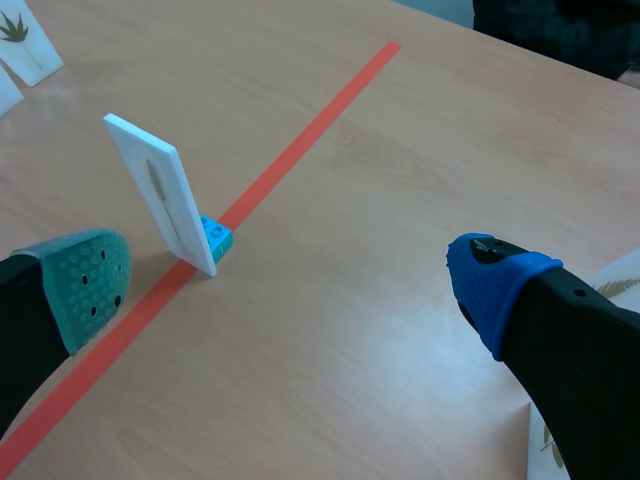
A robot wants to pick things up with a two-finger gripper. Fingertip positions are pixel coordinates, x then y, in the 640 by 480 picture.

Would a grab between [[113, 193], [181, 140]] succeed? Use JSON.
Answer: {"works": true}

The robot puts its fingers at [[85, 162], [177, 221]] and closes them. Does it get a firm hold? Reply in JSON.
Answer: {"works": false, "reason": "misses"}

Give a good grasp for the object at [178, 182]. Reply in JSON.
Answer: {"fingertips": [[104, 147], [199, 198]]}

